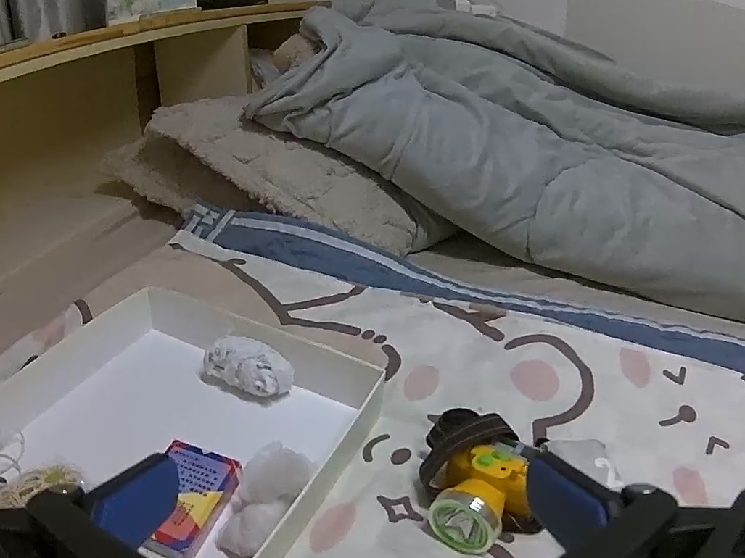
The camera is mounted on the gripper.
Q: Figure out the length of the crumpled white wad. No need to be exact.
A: 0.08 meters.
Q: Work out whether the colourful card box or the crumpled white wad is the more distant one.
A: The crumpled white wad.
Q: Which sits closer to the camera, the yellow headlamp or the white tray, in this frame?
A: The yellow headlamp.
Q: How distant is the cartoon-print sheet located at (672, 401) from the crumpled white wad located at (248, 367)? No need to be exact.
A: 0.38 meters.
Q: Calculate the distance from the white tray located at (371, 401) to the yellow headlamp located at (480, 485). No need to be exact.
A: 0.11 meters.
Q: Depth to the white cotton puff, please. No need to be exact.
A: 0.34 meters.
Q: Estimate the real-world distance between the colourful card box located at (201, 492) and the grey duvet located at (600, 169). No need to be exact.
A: 0.62 meters.
